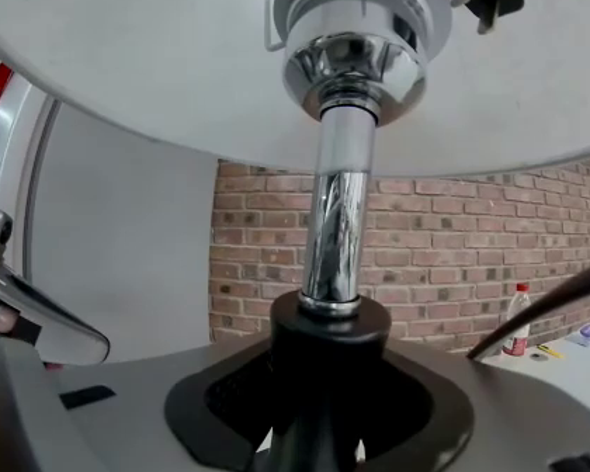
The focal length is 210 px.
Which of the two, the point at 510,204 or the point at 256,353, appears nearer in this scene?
the point at 256,353

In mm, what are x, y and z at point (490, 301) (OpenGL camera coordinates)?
(660, -236, -535)

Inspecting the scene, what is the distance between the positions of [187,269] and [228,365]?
546 mm

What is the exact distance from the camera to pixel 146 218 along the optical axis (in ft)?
1.297

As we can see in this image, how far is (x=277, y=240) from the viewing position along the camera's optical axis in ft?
2.217

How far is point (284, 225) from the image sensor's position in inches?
26.52

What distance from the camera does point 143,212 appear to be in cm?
38.5

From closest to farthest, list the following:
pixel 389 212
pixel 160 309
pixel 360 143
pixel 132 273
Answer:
pixel 360 143 < pixel 132 273 < pixel 160 309 < pixel 389 212

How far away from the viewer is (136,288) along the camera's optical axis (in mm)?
373

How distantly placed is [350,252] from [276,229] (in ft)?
2.021

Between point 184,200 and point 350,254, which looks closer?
point 350,254

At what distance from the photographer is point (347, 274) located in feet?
0.226

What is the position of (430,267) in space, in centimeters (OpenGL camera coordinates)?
(42.2, -10.4, -58.4)

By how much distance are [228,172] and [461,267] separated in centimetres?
85.2

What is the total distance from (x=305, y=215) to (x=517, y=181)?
31.76 inches

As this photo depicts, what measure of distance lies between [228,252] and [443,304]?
72.6cm

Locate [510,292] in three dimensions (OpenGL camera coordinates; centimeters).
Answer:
(75.2, -21.6, -51.9)

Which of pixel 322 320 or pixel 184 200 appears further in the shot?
pixel 184 200

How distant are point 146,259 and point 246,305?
0.367 meters

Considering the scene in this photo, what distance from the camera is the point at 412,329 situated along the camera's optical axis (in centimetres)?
58.7

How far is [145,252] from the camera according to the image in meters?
0.395

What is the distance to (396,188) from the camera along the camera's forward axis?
61.2 cm

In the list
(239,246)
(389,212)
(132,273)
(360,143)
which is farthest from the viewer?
(239,246)
